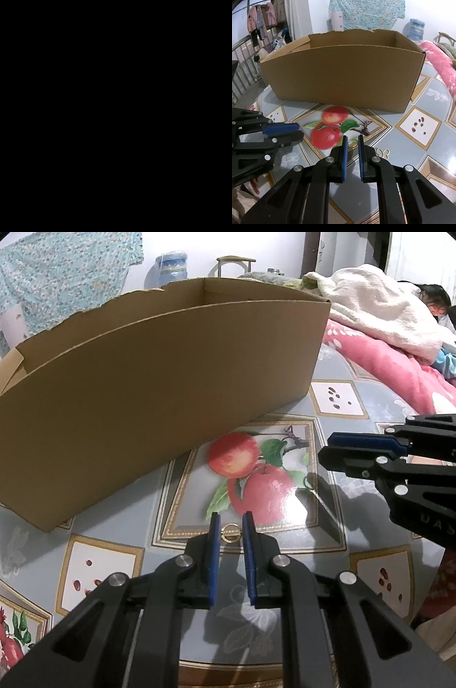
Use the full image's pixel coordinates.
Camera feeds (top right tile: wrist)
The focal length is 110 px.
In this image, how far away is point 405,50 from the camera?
0.09 m

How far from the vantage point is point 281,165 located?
135 millimetres

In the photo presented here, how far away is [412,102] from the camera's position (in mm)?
183

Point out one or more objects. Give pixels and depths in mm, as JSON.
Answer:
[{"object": "open cardboard box", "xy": [343, 74], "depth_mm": 146}]

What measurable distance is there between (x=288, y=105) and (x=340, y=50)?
17.7cm

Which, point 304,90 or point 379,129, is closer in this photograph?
point 379,129

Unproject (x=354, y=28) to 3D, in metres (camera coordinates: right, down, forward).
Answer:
(0.137, -1.497, 1.457)

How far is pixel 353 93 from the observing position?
17.2cm

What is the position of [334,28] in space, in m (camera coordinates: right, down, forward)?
(-0.204, -1.441, 1.405)

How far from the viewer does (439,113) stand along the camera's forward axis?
144mm

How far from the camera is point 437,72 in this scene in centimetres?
22.9

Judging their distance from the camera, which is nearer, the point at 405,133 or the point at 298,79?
the point at 405,133

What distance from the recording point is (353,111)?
0.622 ft

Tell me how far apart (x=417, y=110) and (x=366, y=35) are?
10.11 inches

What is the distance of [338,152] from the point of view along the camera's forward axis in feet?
0.28

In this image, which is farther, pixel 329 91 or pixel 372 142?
pixel 329 91

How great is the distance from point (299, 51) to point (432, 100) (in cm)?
26.5

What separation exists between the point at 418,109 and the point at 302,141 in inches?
8.64
